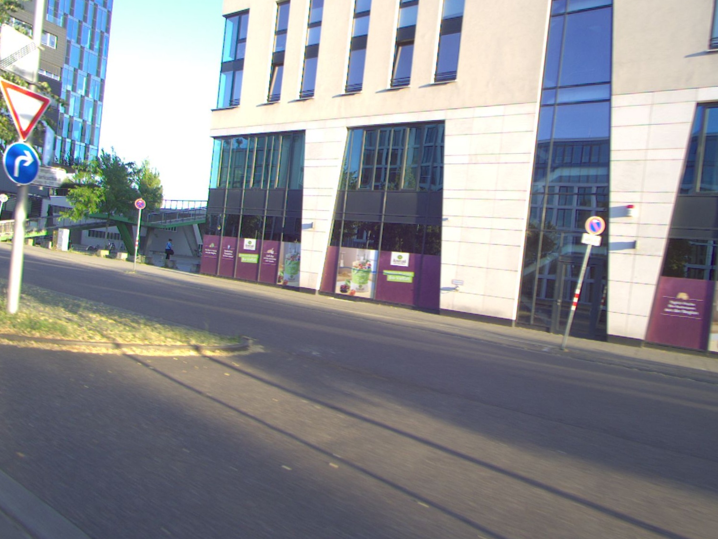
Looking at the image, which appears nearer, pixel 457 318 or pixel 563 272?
pixel 563 272

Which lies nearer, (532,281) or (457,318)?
(457,318)

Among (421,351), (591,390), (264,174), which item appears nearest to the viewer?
(591,390)

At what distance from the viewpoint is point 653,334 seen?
1325 centimetres

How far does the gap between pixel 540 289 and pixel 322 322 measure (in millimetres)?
9832

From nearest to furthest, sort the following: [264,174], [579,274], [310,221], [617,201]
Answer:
[617,201] < [579,274] < [310,221] < [264,174]

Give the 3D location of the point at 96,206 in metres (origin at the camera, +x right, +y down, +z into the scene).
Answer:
(-18.46, -4.23, 33.84)

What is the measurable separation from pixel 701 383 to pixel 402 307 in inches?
400

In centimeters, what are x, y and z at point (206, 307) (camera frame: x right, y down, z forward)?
(-415, 101, 1298)

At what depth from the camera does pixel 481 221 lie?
16119 millimetres

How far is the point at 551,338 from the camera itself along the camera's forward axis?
1336cm

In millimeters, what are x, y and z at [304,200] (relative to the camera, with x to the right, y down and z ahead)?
(-2368, -2849, 20527)

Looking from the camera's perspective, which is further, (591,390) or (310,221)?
(310,221)

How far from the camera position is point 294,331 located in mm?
10501

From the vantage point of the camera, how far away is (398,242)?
59.1 ft

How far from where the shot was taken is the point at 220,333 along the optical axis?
31.0ft

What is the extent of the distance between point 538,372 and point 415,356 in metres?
2.30

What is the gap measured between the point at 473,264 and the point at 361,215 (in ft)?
17.0

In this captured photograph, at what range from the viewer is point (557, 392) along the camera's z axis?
23.5 ft

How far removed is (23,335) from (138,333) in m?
1.46

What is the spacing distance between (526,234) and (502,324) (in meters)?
2.98

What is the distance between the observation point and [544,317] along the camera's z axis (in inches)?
659

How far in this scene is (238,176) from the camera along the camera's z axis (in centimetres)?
2324
